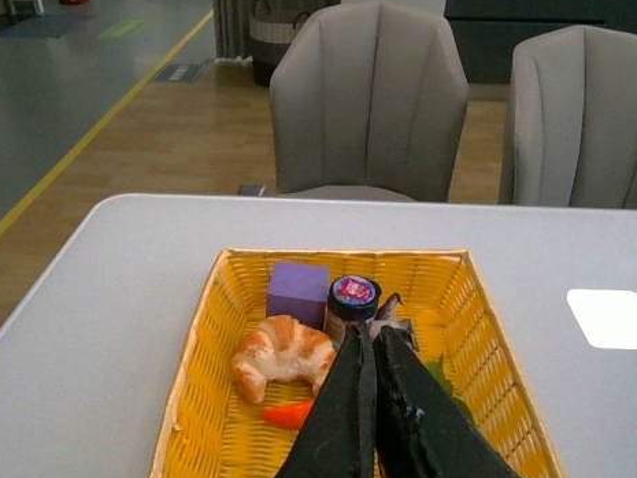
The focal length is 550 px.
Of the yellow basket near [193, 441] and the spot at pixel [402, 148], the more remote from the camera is the spot at pixel [402, 148].
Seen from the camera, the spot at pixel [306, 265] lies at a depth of 56.9 centimeters.
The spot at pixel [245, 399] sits 49.4 centimeters from the camera.
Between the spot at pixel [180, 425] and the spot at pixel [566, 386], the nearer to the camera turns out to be the spot at pixel [180, 425].
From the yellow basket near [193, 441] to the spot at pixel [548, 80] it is 93.0 centimeters.
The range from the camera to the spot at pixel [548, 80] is 102.8 centimeters.
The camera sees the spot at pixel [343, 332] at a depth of 50.4 centimeters.
